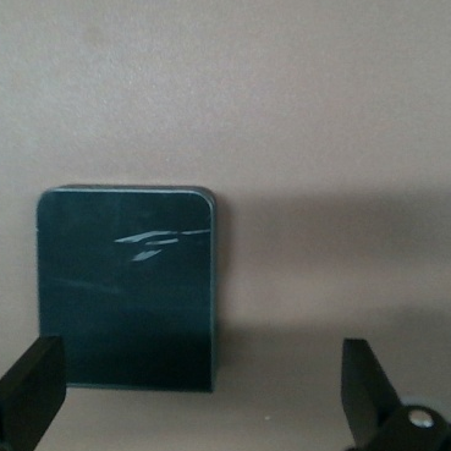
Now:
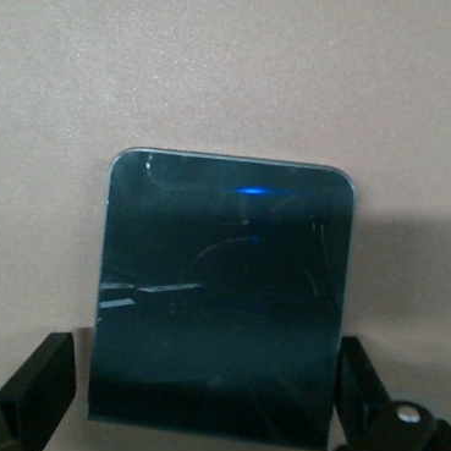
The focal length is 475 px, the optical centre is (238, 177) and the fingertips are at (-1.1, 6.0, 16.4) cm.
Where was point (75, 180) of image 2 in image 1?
[14, 210]
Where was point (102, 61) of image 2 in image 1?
[23, 119]
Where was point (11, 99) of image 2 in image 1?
out of view
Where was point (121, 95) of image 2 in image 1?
[41, 143]
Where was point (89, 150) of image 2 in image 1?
[22, 187]
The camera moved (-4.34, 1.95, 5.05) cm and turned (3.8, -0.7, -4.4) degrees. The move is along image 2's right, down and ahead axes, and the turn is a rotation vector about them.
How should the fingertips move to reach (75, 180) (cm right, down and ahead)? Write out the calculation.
In image 1: (14, 210)
Lens distortion: small
Without the rotation = (14, 210) rotated by (-3.8, 0.7, 4.4) degrees = (17, 224)
Disparity in x = 17 - 75 = -58 px
Pixels from centre = 17 - 238 = -221 px
Depth = (focal length · move right - pixels from centre · move ahead) / disparity = (475 · (-4.34) - (-221) · 5.05) / (-58) = (-2061.5 - (-1116.05)) / (-58) = -945.45 / (-58) = 16.3 cm
Right of the camera = (x - centre x) · depth / focal length = (75 - 238) · 16.3 / 475 = -5.6 cm
Down from the camera = (y - centre y) · depth / focal length = (180 - 177) · 16.3 / 475 = 0.1 cm
From the fingertips = (right, down, depth) - fingertips = (-5.6, 0.1, 16.3) - (-1.1, 6.0, 16.4) = (-4.5, -5.9, -0.1) cm
Between the fingers? no
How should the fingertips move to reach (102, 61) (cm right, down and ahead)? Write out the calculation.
In image 1: (23, 119)
Lens distortion: small
Without the rotation = (23, 119) rotated by (-3.8, 0.7, 4.4) degrees = (35, 135)
Disparity in y = 135 - 61 = 74 px
Pixels from centre = 135 - 177 = -42 px
Depth = (focal length · move down - pixels from centre · move ahead) / disparity = (475 · 1.95 - (-42) · 5.05) / 74 = (926.25 - (-212.1)) / 74 = 1138.35 / 74 = 15.4 cm
Right of the camera = (x - centre x) · depth / focal length = (102 - 238) · 15.4 / 475 = -4.4 cm
Down from the camera = (y - centre y) · depth / focal length = (61 - 177) · 15.4 / 475 = -3.8 cm
From the fingertips = (right, down, depth) - fingertips = (-4.4, -3.8, 15.4) - (-1.1, 6.0, 16.4) = (-3.3, -9.8, -1.0) cm
Between the fingers? no
